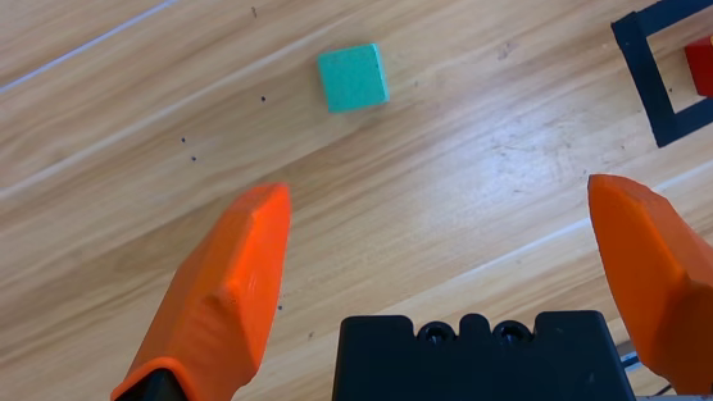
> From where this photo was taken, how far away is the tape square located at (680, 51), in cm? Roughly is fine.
37
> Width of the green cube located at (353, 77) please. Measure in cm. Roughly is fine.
4
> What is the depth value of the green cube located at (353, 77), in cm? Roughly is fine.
33
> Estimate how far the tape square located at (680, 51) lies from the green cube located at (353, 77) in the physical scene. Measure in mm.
243
